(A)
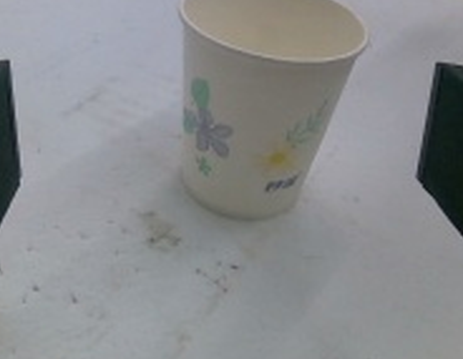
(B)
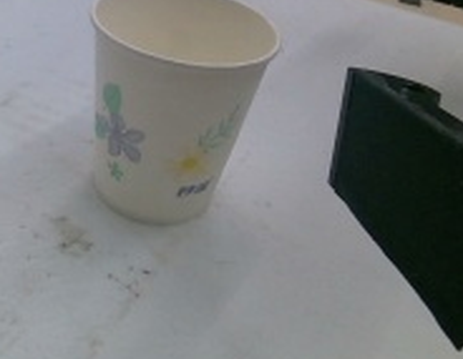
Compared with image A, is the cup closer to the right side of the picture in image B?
no

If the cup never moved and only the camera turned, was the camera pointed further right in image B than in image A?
yes

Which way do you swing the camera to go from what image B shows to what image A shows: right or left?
left

